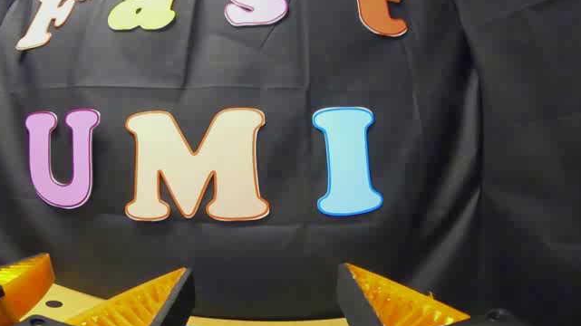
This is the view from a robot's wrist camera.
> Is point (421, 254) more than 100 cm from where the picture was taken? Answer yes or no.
no
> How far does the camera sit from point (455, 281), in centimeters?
73.7 cm
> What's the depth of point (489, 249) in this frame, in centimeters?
71.0 cm
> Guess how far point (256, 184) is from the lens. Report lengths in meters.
0.688 m
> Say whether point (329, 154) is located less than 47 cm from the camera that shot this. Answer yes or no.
no
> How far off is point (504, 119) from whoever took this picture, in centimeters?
70.7 cm
